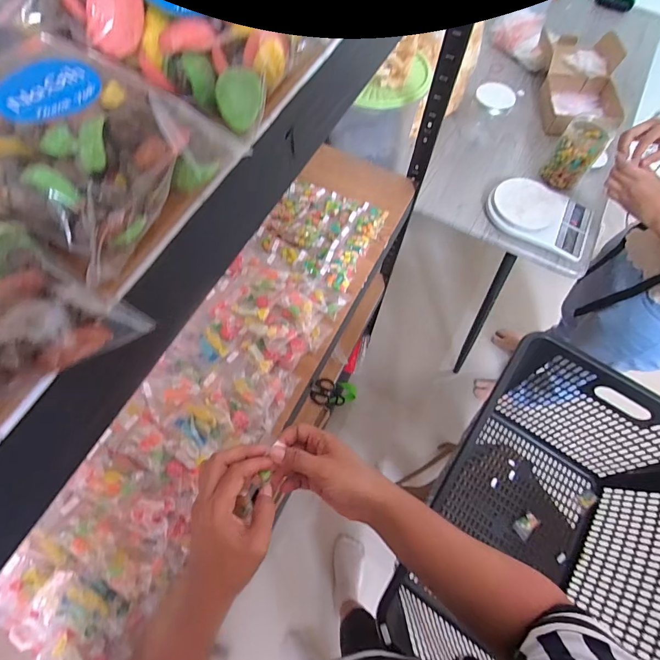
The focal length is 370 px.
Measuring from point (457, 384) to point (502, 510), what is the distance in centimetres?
62.0

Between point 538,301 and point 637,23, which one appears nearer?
point 637,23

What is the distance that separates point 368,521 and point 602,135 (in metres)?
0.847

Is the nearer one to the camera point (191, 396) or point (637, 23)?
point (191, 396)

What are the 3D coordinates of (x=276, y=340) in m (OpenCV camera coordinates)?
(-0.078, 0.015, 0.546)

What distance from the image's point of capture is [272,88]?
0.150 m

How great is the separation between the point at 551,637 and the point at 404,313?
4.007 ft

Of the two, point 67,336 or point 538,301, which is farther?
point 538,301

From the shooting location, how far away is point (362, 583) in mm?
1092

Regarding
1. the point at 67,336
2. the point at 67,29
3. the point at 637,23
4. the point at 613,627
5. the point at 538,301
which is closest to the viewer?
the point at 67,336

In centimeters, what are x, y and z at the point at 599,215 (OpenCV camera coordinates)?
(56.4, -24.0, 78.2)

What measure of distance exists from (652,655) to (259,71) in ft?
2.866

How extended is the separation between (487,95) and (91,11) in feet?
2.867

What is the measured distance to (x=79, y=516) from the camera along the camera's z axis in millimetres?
441

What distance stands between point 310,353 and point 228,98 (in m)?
0.451

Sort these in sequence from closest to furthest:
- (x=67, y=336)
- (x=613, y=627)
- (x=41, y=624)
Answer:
(x=67, y=336) < (x=41, y=624) < (x=613, y=627)

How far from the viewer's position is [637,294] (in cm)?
70.5

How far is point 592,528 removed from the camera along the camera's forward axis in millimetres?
774

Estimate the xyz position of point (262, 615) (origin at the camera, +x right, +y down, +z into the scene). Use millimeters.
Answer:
(-192, 815, 1067)

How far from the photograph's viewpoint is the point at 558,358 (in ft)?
2.212

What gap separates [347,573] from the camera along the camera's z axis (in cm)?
111.3

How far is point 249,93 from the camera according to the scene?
0.452 ft

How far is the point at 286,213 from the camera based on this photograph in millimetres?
669
